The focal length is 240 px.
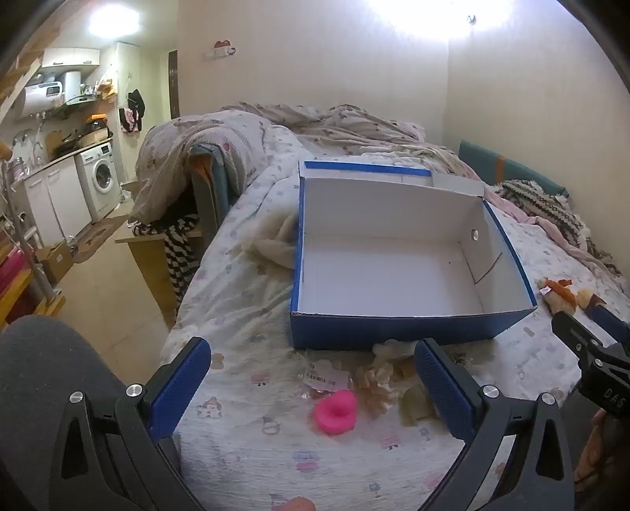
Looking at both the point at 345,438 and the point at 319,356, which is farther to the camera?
the point at 319,356

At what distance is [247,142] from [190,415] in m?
0.708

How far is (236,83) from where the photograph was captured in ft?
4.243

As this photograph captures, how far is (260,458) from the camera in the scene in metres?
0.185

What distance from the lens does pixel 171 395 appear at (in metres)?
0.068

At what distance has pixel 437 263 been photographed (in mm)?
416

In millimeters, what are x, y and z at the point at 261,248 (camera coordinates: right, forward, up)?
(-92, 432, 34)

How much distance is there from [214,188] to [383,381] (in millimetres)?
573

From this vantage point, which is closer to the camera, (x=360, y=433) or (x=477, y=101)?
(x=360, y=433)

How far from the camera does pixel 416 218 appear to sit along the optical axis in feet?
1.347

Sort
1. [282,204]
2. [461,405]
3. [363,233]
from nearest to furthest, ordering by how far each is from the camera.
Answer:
[461,405], [363,233], [282,204]

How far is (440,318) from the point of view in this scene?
0.225 metres

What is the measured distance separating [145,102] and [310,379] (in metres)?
3.880

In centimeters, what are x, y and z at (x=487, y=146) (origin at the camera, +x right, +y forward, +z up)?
(118.5, 117.1, 82.5)

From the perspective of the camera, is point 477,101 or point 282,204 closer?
point 282,204

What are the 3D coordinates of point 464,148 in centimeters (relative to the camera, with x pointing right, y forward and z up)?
(108.6, 132.5, 85.1)

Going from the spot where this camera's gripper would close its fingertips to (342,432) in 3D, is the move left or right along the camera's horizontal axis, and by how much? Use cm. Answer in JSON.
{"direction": "right", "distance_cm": 3.3}

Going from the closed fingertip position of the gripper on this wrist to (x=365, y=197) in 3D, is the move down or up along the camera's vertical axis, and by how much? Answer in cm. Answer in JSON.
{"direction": "up", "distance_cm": 15.0}

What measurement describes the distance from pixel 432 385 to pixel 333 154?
57.22 inches

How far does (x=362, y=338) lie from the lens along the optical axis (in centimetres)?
27.2

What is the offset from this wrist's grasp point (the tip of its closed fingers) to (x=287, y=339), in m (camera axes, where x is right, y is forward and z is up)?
(-0.033, 0.190, -0.064)

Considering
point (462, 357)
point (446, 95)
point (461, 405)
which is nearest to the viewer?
point (461, 405)

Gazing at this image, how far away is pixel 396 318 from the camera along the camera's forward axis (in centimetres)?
22.7

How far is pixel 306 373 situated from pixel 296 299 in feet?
0.354

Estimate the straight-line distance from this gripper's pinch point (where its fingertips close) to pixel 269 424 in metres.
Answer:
0.174

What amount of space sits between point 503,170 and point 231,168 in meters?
1.442

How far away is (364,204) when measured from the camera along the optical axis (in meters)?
0.393
